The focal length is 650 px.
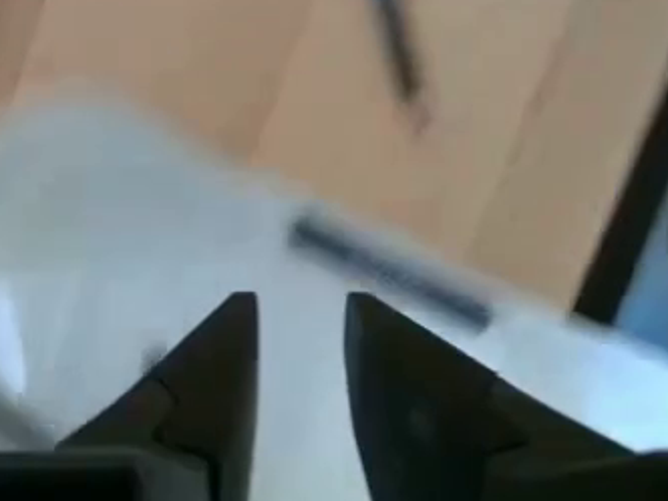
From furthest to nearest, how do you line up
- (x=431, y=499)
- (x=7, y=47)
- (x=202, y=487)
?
(x=7, y=47) > (x=431, y=499) > (x=202, y=487)

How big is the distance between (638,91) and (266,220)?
0.147m

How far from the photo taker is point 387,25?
0.692 ft

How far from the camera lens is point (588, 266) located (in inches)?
10.14

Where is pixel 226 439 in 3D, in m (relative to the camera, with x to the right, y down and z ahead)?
(-0.010, 0.018, 0.062)

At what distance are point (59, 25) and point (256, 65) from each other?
0.060 meters

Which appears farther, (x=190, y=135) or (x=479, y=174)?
(x=479, y=174)

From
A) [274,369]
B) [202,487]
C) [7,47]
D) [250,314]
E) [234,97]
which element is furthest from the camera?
[274,369]

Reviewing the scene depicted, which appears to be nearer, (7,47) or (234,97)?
(7,47)

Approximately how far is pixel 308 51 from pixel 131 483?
0.185 metres

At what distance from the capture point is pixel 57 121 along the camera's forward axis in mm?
181

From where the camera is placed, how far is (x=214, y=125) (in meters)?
0.198

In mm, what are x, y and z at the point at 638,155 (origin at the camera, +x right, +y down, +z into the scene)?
(112, -36, 255)

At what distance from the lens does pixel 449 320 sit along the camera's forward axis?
0.790ft

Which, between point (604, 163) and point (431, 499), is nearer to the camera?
point (431, 499)

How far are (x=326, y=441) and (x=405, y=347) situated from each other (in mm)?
157

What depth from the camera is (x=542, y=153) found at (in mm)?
241

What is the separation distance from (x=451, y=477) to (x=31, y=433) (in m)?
0.169

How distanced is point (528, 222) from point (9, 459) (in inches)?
9.01

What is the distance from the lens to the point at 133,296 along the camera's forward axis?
199 millimetres

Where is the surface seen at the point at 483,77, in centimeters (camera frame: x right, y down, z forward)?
(5.0, -5.9, 22.7)

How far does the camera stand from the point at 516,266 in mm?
246

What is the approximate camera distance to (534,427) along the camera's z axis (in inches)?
2.66
